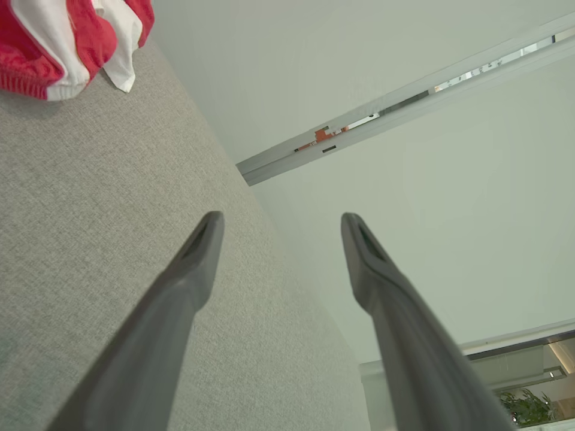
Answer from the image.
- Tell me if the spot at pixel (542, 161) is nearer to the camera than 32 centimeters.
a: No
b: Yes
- a
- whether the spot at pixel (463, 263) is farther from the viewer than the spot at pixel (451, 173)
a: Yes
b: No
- a
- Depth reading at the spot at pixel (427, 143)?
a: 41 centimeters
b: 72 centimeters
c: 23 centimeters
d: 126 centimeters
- b
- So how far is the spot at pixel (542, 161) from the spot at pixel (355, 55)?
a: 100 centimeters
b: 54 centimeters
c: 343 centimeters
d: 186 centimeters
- b
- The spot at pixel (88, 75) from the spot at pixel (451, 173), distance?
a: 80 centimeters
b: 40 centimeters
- a
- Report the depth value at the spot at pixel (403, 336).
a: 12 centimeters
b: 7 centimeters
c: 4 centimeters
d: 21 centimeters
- b
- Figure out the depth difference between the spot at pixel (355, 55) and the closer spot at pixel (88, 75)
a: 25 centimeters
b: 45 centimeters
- b
